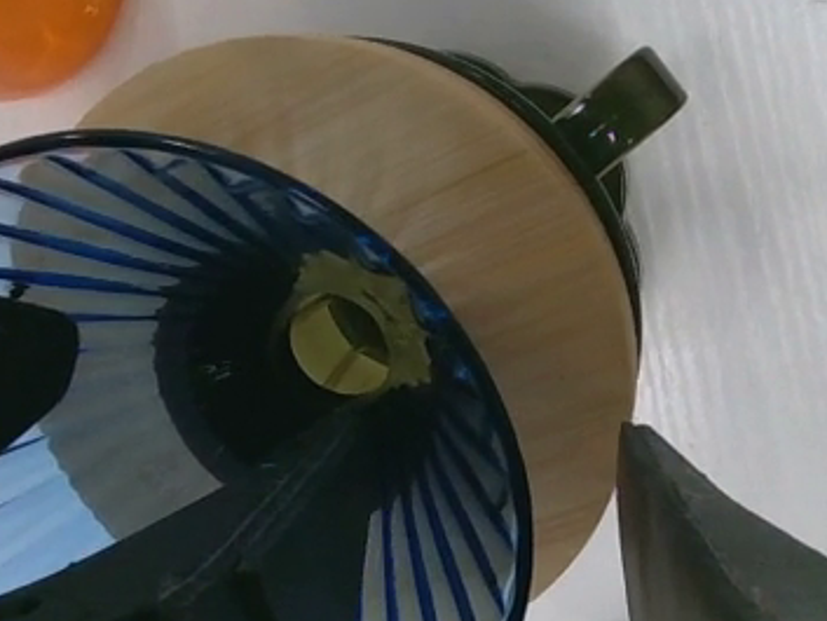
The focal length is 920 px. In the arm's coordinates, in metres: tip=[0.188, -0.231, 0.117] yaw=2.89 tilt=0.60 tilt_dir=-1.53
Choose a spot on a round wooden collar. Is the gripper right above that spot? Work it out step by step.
Round wooden collar: pixel (418, 148)
Going straight down, the gripper lands at: (502, 411)
Gap right in the picture ≈ -0.014 m
Gap up in the picture ≈ 0.044 m
Picture right, in the arm's axes = (cos(yaw), sin(yaw)) = (cos(2.89), sin(2.89)) = (-0.969, 0.249)
Picture up, in the arm's axes = (-sin(yaw), cos(yaw)) = (-0.249, -0.969)
Move = gap right × picture right + gap up × picture up = -0.014 × (-0.969, 0.249) + 0.044 × (-0.249, -0.969) = (0.003, -0.046) m
New position = tip + move = (0.188, -0.231) + (0.003, -0.046) = (0.191, -0.277) m
Distance to move = √(0.003² + (-0.046)²) = 0.046 m
Lined up (within 0.02 m)? 0.046 ≥ 0.02, so no
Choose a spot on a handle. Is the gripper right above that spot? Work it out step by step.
Handle: pixel (640, 94)
Going straight down, the gripper lands at: (502, 411)
Gap right in the picture ≈ 0.019 m
Gap up in the picture ≈ 0.050 m
Picture right, in the arm's axes = (cos(yaw), sin(yaw)) = (cos(2.89), sin(2.89)) = (-0.969, 0.249)
Picture up, in the arm's axes = (-sin(yaw), cos(yaw)) = (-0.249, -0.969)
Move = gap right × picture right + gap up × picture up = 0.019 × (-0.969, 0.249) + 0.050 × (-0.249, -0.969) = (-0.031, -0.044) m
New position = tip + move = (0.188, -0.231) + (-0.031, -0.044) = (0.157, -0.275) m
Distance to move = √((-0.031)² + (-0.044)²) = 0.054 m
Lined up (within 0.02 m)? 0.054 ≥ 0.02, so no
